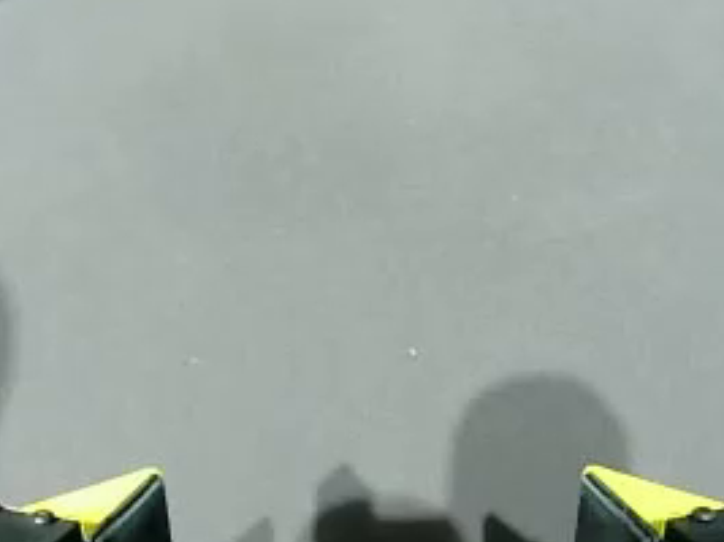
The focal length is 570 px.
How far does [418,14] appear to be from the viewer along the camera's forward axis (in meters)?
0.321

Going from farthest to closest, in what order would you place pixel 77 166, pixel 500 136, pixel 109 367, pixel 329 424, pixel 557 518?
1. pixel 77 166
2. pixel 500 136
3. pixel 109 367
4. pixel 329 424
5. pixel 557 518

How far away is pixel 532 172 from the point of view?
27.0cm

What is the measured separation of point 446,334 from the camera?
0.801ft

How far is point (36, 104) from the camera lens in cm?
34.0

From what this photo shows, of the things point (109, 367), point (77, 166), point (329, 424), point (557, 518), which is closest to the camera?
point (557, 518)

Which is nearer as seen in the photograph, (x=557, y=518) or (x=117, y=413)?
(x=557, y=518)

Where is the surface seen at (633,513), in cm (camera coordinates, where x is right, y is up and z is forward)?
(4.7, -4.2, 8.5)

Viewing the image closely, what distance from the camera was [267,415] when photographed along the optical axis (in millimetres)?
240

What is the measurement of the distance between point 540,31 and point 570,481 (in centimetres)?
24.7

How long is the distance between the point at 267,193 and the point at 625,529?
23.5cm

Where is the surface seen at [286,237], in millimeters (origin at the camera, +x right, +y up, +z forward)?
(-36, 16, 273)

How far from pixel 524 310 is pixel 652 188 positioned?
95mm

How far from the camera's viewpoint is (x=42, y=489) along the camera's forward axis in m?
0.237

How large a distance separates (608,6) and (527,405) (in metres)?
0.251

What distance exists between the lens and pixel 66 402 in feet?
0.830

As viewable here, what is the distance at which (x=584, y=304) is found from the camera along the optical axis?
24.1 cm

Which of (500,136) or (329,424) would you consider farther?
(500,136)

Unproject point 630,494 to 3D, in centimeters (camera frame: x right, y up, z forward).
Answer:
(5.0, -4.1, 9.3)

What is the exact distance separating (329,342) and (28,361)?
16.3cm

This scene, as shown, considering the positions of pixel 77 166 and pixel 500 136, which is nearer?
pixel 500 136

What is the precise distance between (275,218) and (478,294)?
10.4 cm

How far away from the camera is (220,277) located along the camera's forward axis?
0.881ft
